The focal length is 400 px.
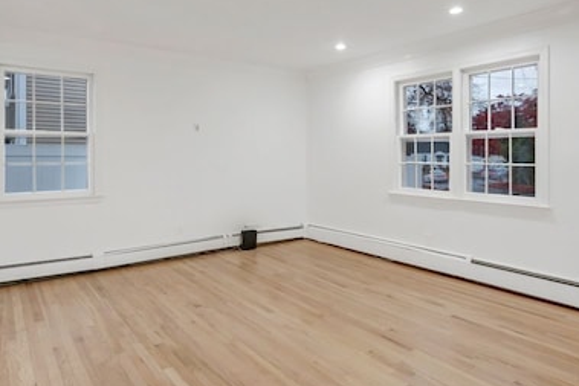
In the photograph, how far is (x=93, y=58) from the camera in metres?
4.58

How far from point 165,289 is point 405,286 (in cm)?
248

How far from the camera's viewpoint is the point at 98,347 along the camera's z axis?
2.94 metres

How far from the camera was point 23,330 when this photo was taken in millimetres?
3192

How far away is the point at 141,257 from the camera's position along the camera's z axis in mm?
5049

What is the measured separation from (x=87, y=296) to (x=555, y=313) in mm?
4244

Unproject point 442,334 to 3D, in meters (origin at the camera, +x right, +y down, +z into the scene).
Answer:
(1.16, 1.07, 3.18)

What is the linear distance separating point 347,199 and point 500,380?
3.56 metres

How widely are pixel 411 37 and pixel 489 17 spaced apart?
876mm

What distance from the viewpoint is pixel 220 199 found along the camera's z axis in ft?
18.9

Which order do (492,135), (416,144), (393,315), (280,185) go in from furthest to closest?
(280,185) > (416,144) > (492,135) > (393,315)

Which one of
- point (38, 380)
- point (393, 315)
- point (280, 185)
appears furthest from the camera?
point (280, 185)

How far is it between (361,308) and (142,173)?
122 inches

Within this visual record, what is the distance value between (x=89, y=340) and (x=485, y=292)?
3.59 metres

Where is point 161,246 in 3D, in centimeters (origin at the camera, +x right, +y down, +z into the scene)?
(-165, 67, 520)

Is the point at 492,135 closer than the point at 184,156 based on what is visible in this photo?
Yes

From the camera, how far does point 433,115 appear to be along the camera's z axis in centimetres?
490

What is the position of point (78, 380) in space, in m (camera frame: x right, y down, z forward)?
(-1.29, 1.14, 2.52)

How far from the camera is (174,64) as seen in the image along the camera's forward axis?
17.0 ft

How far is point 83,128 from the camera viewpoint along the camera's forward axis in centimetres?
469

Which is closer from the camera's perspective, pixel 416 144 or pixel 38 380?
pixel 38 380

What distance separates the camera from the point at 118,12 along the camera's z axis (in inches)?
145

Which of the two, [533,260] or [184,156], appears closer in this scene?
[533,260]
